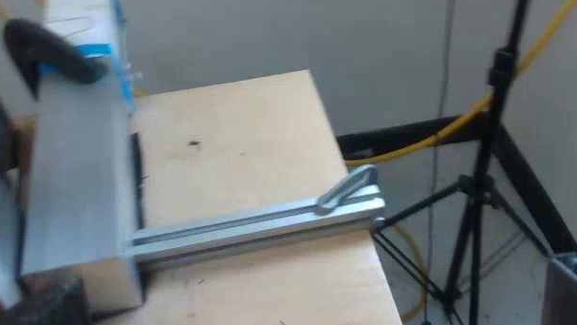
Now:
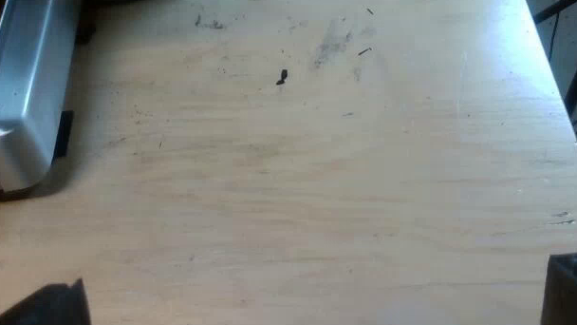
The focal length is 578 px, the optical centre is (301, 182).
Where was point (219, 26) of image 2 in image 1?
out of view
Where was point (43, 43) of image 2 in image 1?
out of view
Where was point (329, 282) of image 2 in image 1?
out of view
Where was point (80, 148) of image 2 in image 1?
out of view
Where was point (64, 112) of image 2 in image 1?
out of view
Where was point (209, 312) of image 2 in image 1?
out of view
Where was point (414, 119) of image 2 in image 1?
out of view
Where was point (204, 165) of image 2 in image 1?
out of view
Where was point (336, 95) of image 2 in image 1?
out of view
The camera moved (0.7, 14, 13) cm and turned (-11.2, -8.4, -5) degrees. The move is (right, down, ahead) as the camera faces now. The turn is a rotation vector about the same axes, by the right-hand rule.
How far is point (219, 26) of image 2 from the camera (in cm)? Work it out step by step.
Match in image 1: out of view, so can't triangulate
Depth ≈ 40.5 cm
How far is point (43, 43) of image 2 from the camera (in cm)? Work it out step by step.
Match in image 1: out of view, so can't triangulate
Depth ≈ 33.9 cm
